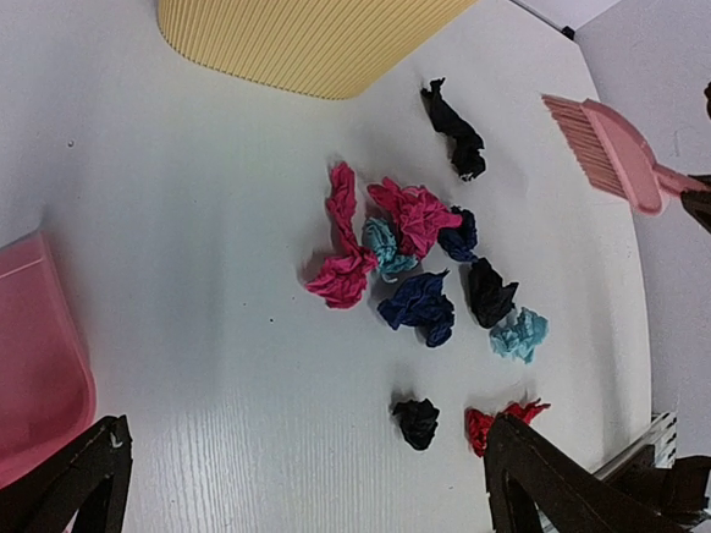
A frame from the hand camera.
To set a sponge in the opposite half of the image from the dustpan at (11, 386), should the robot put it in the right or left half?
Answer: Right
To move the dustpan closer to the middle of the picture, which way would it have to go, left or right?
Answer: Right
